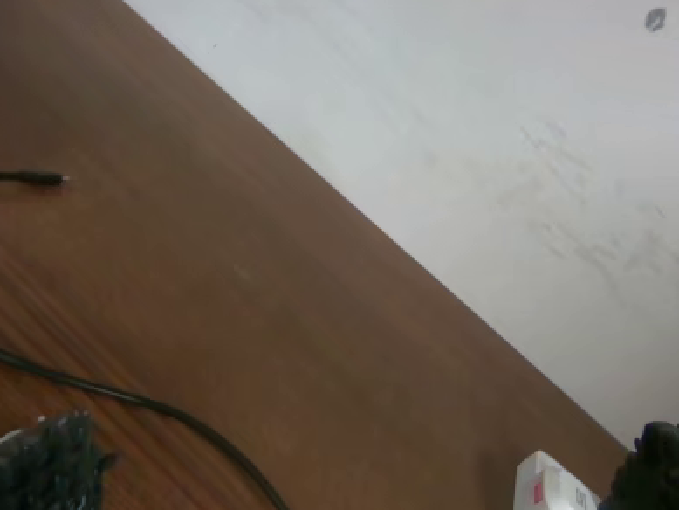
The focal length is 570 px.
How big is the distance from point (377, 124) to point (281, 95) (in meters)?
0.12

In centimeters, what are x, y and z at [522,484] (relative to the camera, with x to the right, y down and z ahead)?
(13.8, 17.2, 42.3)

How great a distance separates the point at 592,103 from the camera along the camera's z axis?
1.750ft

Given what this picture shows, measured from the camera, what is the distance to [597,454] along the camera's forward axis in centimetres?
56.9

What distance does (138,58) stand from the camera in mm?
586

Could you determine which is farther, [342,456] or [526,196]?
[526,196]

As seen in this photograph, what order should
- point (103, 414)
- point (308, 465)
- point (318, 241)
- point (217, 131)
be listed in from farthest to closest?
1. point (217, 131)
2. point (318, 241)
3. point (308, 465)
4. point (103, 414)

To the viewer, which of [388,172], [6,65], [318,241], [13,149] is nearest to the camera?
[13,149]

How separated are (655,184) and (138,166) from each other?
474 mm

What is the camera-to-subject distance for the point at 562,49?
1.729 ft

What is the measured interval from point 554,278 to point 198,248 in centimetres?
38.1

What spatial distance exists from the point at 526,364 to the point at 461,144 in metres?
0.25

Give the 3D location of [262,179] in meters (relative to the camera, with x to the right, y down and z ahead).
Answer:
(-0.074, -0.075, 0.557)

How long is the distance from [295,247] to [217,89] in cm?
25.4

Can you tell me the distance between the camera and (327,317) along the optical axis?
453mm

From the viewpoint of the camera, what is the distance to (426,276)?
0.63 meters

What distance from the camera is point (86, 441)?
0.10 meters

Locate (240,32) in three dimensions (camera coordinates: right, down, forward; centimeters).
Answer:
(-11.0, -24.8, 62.7)

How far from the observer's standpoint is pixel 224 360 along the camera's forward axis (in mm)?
351

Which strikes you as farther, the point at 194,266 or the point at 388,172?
the point at 388,172

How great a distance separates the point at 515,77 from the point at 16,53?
442mm

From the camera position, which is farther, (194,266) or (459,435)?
(459,435)

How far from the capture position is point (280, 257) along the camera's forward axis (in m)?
0.47
